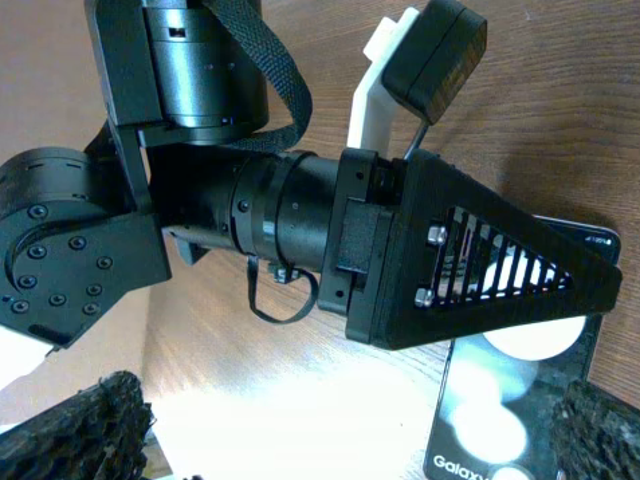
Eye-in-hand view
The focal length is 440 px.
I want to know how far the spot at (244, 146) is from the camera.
The camera is 20.0 cm from the spot at (244, 146).
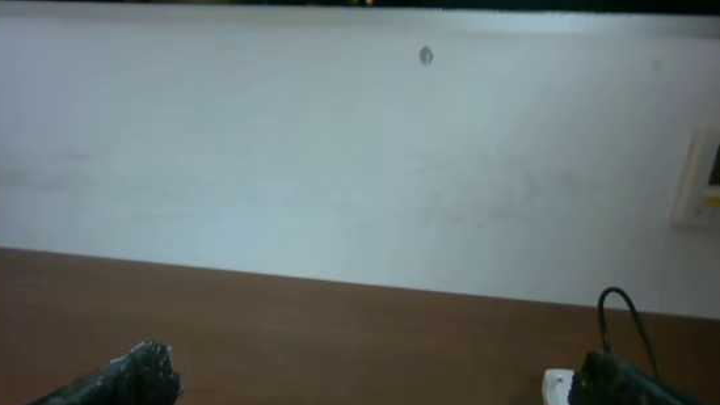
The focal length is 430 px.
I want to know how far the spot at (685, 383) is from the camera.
The camera is 44.8 cm from the spot at (685, 383).
